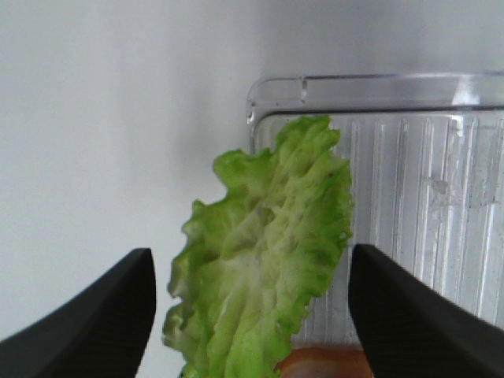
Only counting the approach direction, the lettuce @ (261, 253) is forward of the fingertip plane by 1 in.
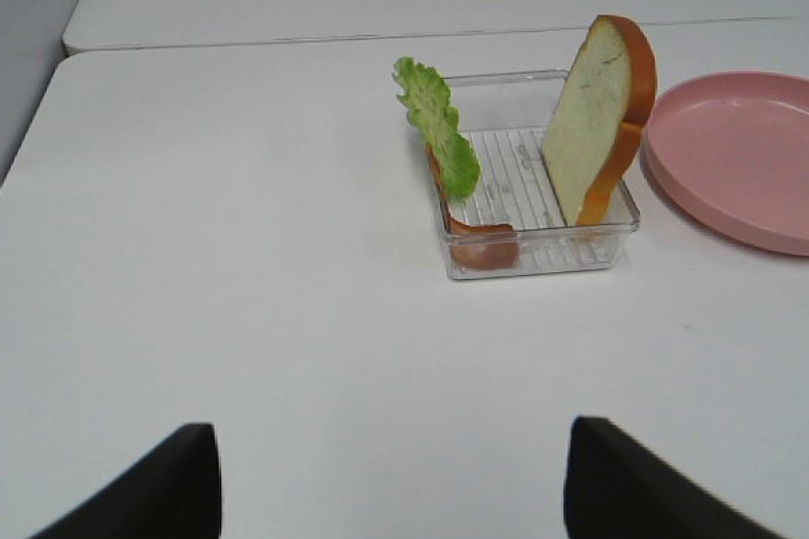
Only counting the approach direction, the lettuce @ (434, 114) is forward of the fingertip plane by 16 in.
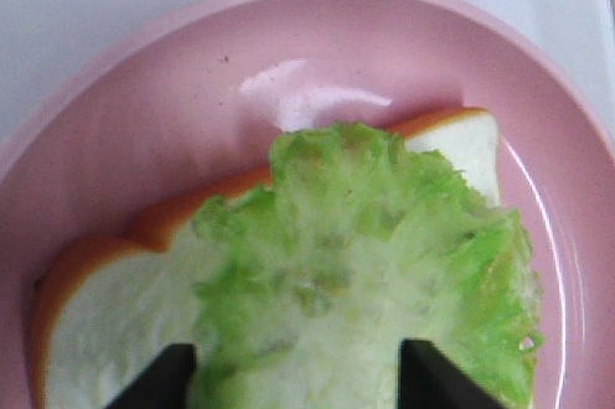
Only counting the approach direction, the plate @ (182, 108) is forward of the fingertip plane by 2 in.
